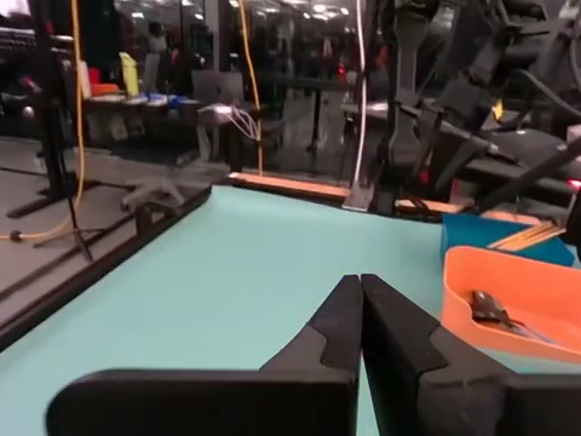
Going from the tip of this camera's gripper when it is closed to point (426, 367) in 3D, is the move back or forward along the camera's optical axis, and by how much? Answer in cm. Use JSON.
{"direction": "back", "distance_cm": 5.0}

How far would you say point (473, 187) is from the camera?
1057 mm

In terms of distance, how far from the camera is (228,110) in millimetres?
2225

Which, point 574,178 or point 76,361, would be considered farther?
point 574,178

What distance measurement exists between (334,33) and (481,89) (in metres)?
3.24

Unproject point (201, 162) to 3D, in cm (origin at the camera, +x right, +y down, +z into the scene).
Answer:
(-64.5, -40.4, 293.5)

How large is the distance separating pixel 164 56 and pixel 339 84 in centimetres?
147.5

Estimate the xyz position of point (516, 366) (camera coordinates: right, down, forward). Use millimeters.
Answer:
(242, 159, 398)

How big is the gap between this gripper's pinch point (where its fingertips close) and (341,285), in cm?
1.4

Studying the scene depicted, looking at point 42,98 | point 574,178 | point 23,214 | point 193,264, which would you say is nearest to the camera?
point 193,264

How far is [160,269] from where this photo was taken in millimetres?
600

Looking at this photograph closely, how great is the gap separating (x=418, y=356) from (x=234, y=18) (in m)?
3.65

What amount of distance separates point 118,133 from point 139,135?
0.15 meters

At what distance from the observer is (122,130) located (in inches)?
115.56

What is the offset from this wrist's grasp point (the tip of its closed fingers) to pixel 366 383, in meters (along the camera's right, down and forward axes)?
(0.062, 0.156, 0.302)

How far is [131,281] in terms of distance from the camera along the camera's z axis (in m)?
0.57

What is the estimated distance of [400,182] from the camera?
2.475 ft

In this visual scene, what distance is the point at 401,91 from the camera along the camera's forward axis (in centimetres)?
71.1

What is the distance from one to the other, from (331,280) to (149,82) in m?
2.63

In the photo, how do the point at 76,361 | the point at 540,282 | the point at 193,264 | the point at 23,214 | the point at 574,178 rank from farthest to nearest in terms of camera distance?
the point at 23,214 > the point at 574,178 > the point at 193,264 > the point at 540,282 > the point at 76,361

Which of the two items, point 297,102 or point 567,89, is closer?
point 567,89

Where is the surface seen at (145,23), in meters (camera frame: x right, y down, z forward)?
(-1.215, -1.643, 3.407)

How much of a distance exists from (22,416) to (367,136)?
102.6 cm

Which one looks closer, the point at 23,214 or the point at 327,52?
the point at 23,214

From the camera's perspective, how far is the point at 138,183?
322.1cm

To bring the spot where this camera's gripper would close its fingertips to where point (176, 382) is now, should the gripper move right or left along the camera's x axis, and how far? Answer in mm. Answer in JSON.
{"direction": "left", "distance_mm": 29}

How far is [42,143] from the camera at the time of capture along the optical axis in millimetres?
2737
